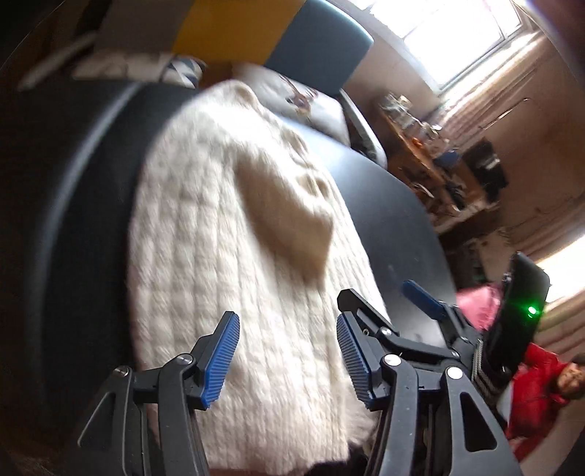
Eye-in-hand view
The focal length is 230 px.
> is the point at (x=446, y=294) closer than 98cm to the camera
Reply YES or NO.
YES
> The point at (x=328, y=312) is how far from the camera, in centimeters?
23.0cm
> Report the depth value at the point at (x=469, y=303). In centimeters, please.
94.4cm
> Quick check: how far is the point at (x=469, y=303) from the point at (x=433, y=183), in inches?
32.4in
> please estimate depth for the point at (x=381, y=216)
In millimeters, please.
491mm
